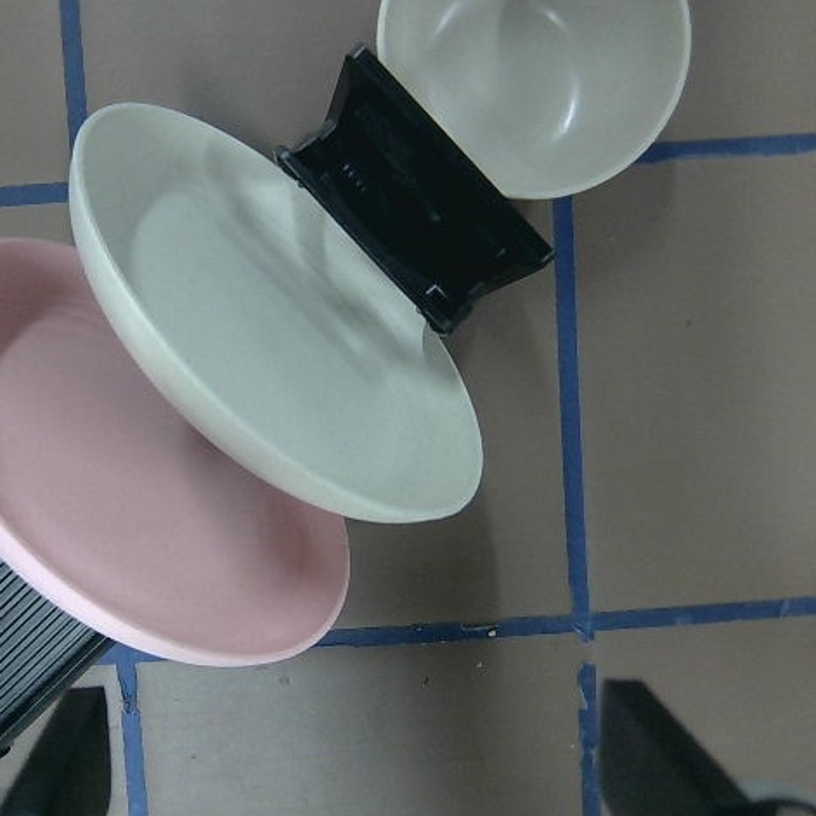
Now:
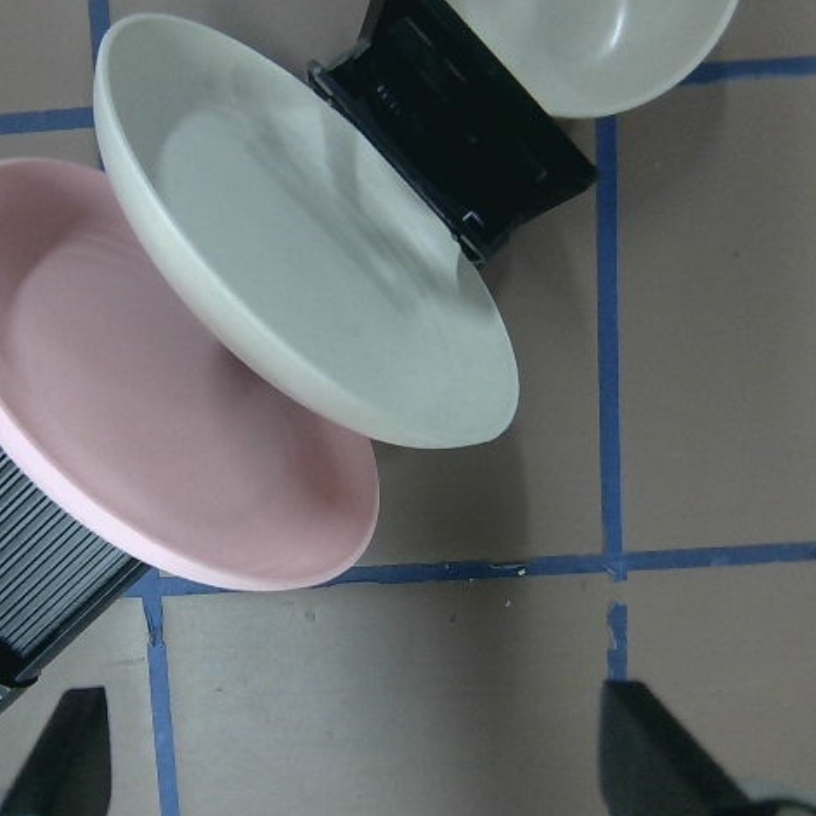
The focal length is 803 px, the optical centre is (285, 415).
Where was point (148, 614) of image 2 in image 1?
[121, 681]
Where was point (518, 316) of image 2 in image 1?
[484, 382]
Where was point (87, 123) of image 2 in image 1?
[63, 200]
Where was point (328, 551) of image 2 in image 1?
[300, 622]
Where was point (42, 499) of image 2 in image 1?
[10, 572]
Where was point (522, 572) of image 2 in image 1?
[493, 633]
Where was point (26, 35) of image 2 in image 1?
[5, 115]
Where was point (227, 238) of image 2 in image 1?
[199, 317]
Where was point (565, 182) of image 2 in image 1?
[523, 260]
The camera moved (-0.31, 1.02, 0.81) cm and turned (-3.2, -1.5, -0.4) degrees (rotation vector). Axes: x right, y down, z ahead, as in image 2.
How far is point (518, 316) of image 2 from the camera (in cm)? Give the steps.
In image 1: (484, 382)
Lens distortion: small
With the camera's turn undone = (484, 382) rotated by (3.2, 1.5, 0.4) degrees = (508, 338)
Shift in y = 338 - 316 = 22 px
Pixels from centre = 338 - 415 = -77 px
Depth = (focal length * move down - pixels from centre * move ahead) / shift = (803 * 1.02 - (-77) * 0.81) / 22 = (819.06 - (-62.37)) / 22 = 881.43 / 22 = 40.1 cm
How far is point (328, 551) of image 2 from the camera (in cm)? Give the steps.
In image 1: (300, 622)
Lens distortion: small
With the camera's turn undone = (300, 622) rotated by (3.2, 1.5, 0.4) degrees = (319, 575)
Shift in y = 575 - 551 = 24 px
Pixels from centre = 575 - 415 = 160 px
Depth = (focal length * move down - pixels from centre * move ahead) / shift = (803 * 1.02 - 160 * 0.81) / 24 = (819.06 - 129.6) / 24 = 689.46 / 24 = 28.7 cm
